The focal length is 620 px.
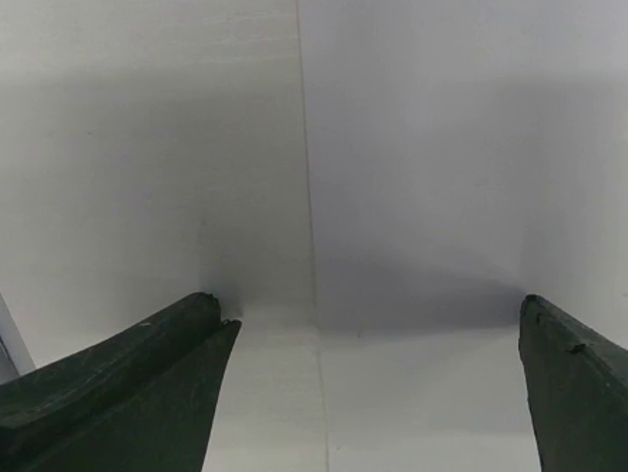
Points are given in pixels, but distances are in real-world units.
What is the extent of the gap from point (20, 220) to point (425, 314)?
0.317 feet

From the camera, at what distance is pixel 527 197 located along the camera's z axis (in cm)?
13.2

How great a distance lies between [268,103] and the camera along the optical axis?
0.128 m

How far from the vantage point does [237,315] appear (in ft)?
0.514

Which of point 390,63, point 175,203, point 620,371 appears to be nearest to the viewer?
point 620,371

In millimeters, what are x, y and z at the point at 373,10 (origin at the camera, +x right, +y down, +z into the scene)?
(12, -43, 116)

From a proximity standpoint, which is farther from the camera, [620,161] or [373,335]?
[373,335]

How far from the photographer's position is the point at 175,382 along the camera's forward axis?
120 millimetres

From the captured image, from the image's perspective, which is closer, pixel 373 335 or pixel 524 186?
pixel 524 186

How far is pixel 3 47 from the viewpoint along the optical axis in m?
0.128

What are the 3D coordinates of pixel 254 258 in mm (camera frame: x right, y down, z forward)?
(-13, 5, 147)

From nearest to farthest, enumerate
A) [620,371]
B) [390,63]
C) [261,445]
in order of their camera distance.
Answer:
[620,371]
[390,63]
[261,445]

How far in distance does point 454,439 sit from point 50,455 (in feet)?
0.402

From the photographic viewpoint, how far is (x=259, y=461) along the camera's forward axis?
18.5 cm

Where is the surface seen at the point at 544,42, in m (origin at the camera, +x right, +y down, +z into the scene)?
(0.045, -0.038, 0.115)

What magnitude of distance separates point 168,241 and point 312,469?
8.4 centimetres

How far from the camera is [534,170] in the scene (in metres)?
0.128

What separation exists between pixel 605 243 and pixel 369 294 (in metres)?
0.057

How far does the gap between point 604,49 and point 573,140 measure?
1.9cm

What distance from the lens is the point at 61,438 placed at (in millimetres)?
82

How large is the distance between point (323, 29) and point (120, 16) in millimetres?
39

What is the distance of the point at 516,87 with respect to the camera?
0.120 meters
